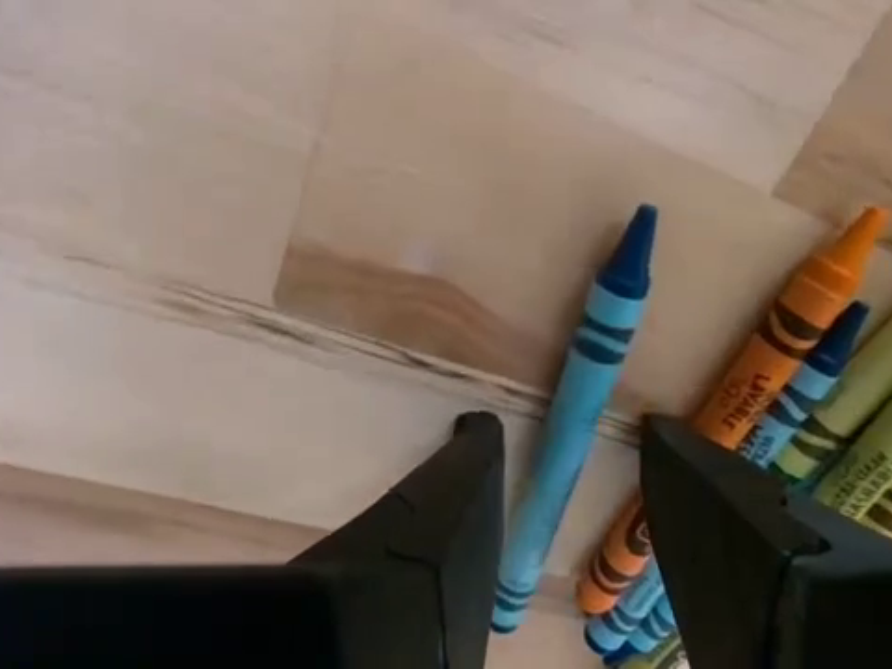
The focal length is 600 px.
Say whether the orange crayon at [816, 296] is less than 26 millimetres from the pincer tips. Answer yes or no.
no
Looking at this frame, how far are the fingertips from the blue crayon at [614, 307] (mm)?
Something like 30 millimetres.
